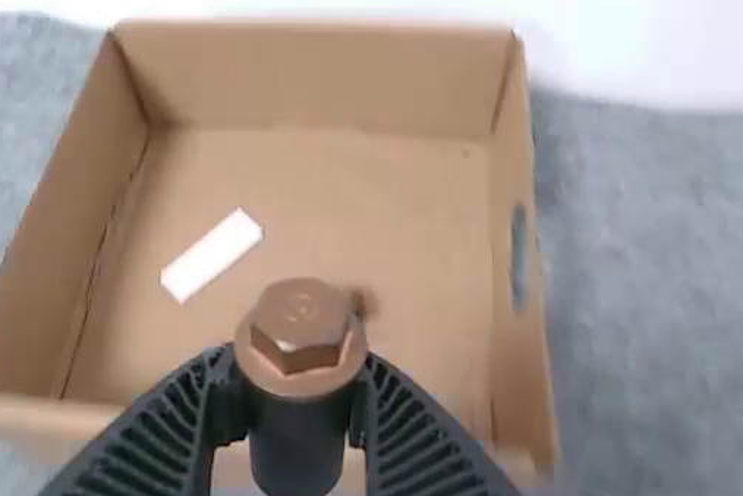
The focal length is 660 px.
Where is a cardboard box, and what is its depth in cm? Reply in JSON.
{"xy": [372, 143], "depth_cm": 35.0}
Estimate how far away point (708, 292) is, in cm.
29.8
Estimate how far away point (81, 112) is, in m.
0.294
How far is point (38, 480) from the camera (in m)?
0.267
